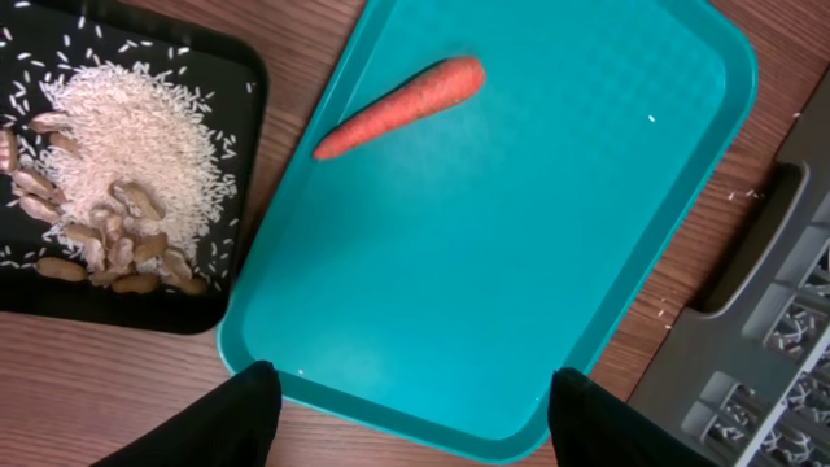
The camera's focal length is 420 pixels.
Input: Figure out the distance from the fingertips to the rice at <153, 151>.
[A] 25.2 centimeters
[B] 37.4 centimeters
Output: A
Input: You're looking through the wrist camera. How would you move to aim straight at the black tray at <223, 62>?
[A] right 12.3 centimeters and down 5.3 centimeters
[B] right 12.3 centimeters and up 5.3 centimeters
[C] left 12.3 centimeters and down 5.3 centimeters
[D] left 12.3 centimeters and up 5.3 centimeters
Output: D
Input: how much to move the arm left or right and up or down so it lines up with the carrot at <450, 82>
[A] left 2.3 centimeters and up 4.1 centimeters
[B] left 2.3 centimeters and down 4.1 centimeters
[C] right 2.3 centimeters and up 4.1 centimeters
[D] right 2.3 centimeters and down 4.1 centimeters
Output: C
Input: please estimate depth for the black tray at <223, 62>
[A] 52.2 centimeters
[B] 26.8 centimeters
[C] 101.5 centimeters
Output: B
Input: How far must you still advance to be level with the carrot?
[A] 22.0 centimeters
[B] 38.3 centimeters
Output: A
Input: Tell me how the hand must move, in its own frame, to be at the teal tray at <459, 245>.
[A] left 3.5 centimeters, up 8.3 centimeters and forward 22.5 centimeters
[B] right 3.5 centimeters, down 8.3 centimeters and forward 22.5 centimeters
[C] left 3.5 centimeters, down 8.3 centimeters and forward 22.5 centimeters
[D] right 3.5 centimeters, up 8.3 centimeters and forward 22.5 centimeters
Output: B
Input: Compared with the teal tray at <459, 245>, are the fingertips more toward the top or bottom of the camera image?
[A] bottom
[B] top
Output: A
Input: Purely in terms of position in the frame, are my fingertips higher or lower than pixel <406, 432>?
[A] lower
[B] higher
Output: B
